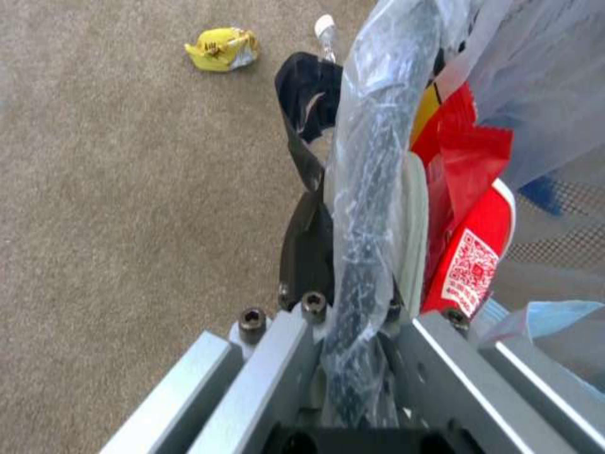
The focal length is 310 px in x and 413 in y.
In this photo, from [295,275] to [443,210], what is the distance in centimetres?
8.9

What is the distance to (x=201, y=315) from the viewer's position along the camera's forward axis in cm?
33.7

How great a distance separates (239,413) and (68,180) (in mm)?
388

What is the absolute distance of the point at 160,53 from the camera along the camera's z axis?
429mm

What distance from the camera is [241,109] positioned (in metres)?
0.43

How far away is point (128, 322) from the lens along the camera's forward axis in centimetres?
31.9

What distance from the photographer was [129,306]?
0.32 m

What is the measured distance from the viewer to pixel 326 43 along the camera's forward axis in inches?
18.54

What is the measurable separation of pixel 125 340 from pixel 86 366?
0.121 feet

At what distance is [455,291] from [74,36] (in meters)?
0.51

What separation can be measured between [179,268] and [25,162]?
7.71 inches

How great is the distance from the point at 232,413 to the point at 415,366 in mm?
54

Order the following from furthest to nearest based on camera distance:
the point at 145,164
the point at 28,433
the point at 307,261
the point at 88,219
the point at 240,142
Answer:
the point at 240,142 → the point at 145,164 → the point at 88,219 → the point at 28,433 → the point at 307,261

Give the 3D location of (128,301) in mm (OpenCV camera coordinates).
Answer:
(-182, 57, 325)

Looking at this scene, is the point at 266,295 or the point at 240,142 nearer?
the point at 266,295

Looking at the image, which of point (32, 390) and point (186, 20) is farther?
point (186, 20)

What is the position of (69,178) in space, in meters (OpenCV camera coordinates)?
(-0.265, -0.045, 0.350)

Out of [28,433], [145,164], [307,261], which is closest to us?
[307,261]

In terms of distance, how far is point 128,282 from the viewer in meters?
0.33

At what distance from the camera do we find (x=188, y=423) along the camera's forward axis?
6.7 cm

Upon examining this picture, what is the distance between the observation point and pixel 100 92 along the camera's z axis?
39.2 centimetres

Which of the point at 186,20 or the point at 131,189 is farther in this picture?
the point at 186,20

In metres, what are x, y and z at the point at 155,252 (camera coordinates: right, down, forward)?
(-0.163, 0.019, 0.346)
